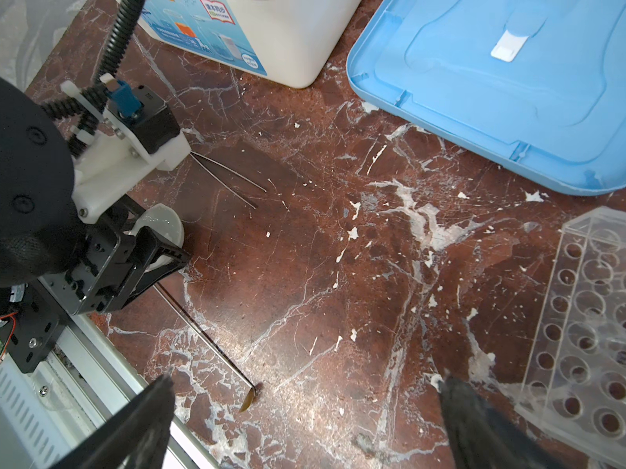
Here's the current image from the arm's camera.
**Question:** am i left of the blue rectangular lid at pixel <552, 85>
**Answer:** Yes.

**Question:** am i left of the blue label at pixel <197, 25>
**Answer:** No.

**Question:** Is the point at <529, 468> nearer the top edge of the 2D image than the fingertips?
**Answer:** No.

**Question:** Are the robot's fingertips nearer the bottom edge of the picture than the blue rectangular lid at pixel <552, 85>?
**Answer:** Yes.

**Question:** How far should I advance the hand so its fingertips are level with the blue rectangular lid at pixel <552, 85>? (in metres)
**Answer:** 0.183 m forward.

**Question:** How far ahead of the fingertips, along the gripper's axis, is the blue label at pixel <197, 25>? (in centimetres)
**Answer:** Around 28.3 cm forward.

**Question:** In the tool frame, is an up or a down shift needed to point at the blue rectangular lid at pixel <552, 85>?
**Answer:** Move up.

